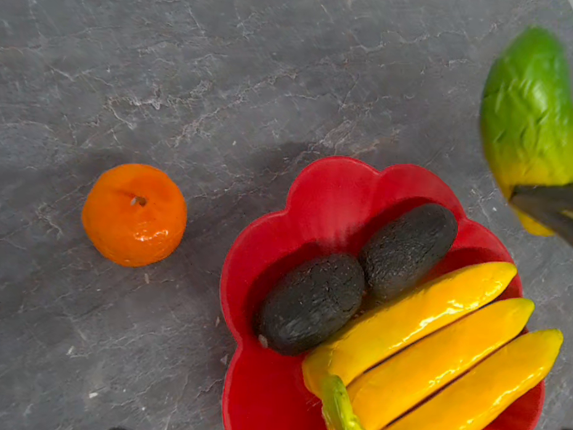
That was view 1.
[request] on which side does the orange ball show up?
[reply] left
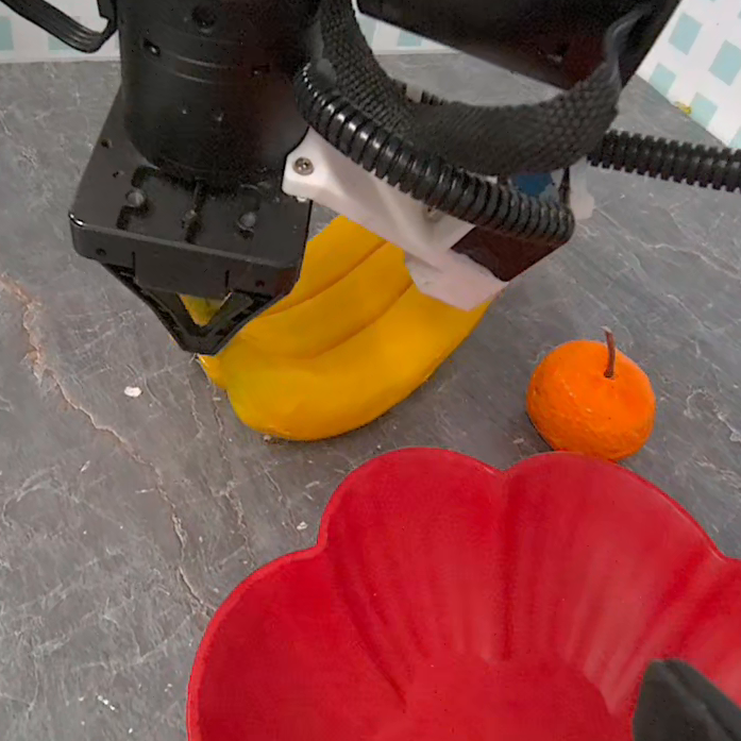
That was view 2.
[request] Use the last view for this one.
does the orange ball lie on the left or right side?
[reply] right
